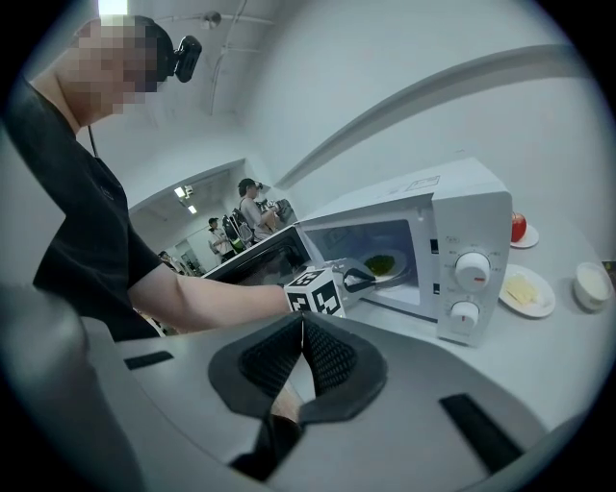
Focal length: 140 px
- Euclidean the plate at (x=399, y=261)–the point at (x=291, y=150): 1824 mm
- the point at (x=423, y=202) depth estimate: 147 mm
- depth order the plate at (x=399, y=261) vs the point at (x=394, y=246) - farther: The point at (x=394, y=246)
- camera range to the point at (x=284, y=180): 2207 mm
